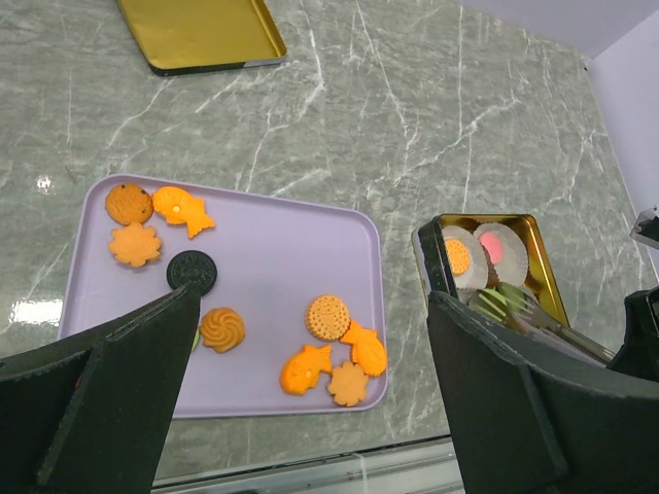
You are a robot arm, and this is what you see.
Which side of the frame should the arm head for if it wants to touch the orange cookie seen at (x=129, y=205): right or left?

Left

Would turning the camera right reduce the error in centring the orange cookie?

No

